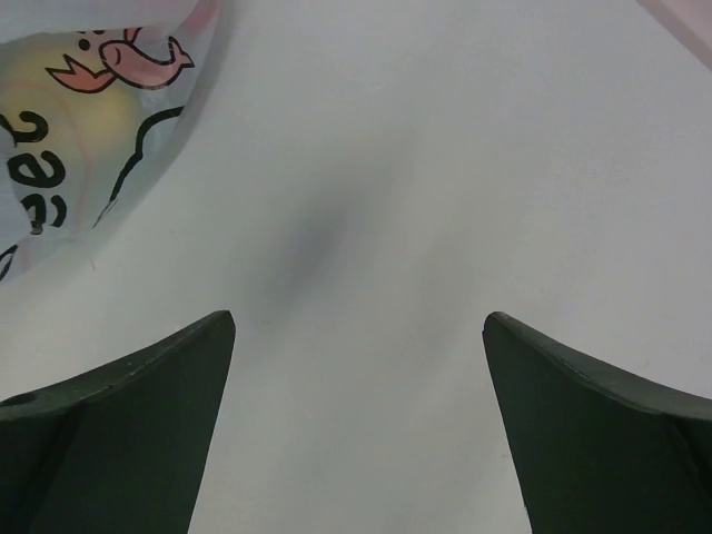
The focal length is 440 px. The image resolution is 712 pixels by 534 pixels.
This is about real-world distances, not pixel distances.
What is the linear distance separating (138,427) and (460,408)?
290 mm

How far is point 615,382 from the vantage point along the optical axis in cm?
8.6

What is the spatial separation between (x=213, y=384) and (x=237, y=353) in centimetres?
18.1

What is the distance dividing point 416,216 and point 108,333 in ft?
0.756

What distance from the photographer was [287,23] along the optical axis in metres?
0.327

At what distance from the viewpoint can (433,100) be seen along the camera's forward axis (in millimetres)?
350

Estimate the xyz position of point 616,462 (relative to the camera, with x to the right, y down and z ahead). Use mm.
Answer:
(44, 34, 74)

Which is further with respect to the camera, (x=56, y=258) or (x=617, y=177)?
(x=617, y=177)

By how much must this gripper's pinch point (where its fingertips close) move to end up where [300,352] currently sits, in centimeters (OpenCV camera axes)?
(-3.9, 4.8, 16.8)

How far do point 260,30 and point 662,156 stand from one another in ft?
1.186

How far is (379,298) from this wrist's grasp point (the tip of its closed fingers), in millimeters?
183

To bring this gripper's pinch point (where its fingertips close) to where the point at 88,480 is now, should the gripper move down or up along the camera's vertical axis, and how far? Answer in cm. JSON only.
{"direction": "down", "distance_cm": 2.0}

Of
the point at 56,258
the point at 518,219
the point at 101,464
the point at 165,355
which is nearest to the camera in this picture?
the point at 101,464

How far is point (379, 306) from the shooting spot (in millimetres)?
331

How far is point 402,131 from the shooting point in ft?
1.122

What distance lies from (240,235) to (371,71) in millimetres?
159

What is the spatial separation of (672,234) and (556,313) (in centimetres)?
14.0

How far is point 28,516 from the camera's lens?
2.57 inches

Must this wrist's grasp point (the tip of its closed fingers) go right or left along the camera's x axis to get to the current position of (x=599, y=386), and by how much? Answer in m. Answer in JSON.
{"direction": "right", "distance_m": 0.048}

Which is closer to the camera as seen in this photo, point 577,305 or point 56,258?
point 56,258

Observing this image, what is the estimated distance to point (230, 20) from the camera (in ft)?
1.044

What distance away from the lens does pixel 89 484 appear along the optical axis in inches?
2.93

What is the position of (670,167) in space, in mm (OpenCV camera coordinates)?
(285, -85, 399)

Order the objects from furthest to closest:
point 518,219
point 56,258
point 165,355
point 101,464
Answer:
point 518,219 → point 56,258 → point 165,355 → point 101,464

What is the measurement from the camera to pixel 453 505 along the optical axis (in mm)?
335

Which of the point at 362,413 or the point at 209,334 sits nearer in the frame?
the point at 209,334

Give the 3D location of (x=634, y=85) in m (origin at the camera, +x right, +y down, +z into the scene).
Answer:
(0.250, -0.157, 0.396)
